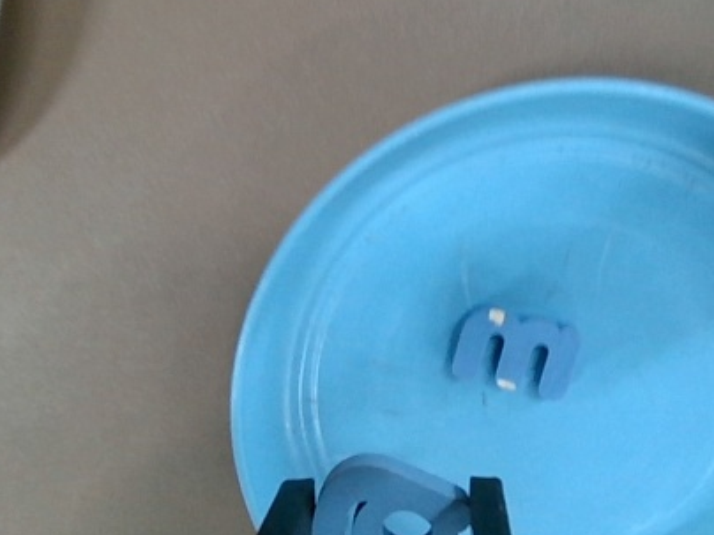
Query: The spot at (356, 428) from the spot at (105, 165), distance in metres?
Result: Somewhere around 0.113 m.
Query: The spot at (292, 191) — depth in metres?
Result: It's roughly 0.215 m from the lens.
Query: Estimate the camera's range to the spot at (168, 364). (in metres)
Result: Looks like 0.232 m.
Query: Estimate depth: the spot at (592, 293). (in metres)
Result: 0.206 m or so.
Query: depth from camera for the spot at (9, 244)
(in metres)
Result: Around 0.228 m.
